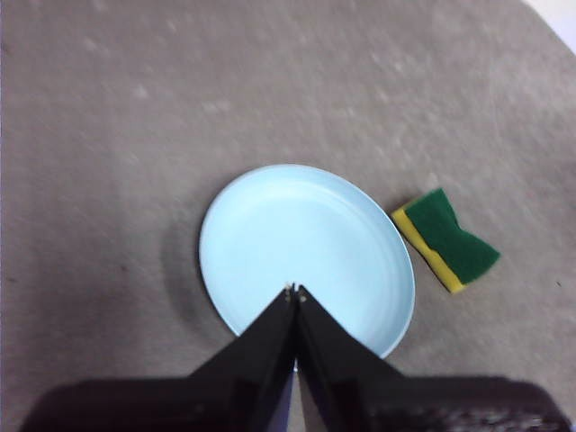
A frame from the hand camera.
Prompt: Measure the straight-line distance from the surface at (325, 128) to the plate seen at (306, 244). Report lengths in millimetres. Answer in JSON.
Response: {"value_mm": 171}

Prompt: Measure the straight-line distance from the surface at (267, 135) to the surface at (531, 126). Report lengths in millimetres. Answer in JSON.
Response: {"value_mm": 471}

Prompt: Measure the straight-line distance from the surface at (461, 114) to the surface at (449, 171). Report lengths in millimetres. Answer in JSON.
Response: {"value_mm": 131}

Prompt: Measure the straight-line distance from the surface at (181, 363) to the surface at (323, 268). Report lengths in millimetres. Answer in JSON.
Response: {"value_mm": 149}

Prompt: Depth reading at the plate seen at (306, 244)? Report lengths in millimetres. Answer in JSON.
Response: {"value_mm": 389}

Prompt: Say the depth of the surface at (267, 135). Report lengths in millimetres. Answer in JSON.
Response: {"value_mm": 452}

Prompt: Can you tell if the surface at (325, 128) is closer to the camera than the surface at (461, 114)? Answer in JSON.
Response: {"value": true}

